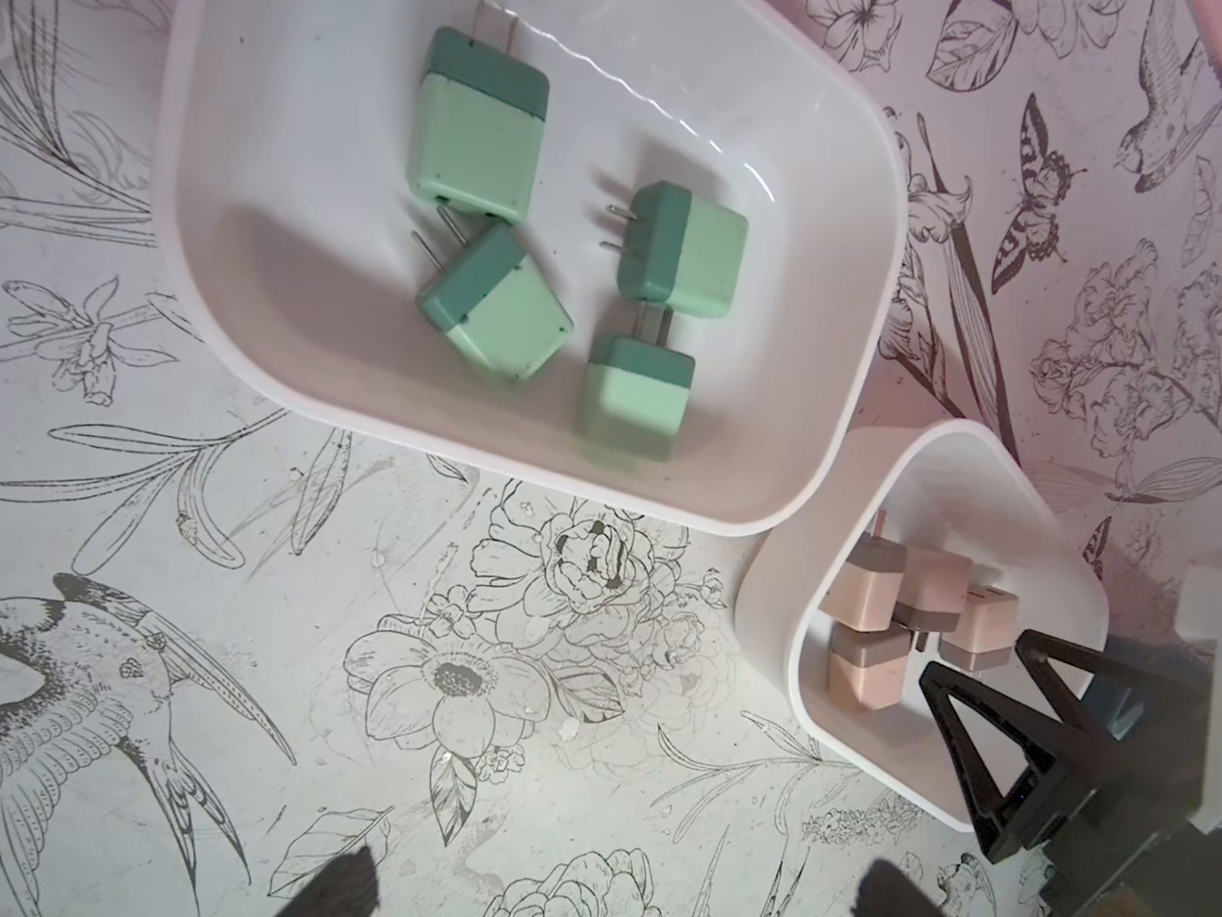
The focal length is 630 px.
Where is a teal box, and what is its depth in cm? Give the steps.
Pixel: (481, 112)
Opposite edges: (418, 112), (541, 138)
Size in pixels = √((541 − 418)² + (138 − 112)²) = 126 px
True size ≈ 4.2 cm
Distance = focal length × true size ÷ size in pixels = 630 × 4.2 ÷ 126 = 21.0 cm
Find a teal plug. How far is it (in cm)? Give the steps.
Pixel: (487, 301)
Opposite edges: (443, 333), (525, 251)
Size in pixels = √((525 − 443)² + (333 − 251)²) = 116 px
True size ≈ 4.1 cm
Distance = focal length × true size ÷ size in pixels = 630 × 4.1 ÷ 116 = 22.3 cm
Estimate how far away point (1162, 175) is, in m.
0.424
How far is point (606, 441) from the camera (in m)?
0.271
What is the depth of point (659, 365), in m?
0.265
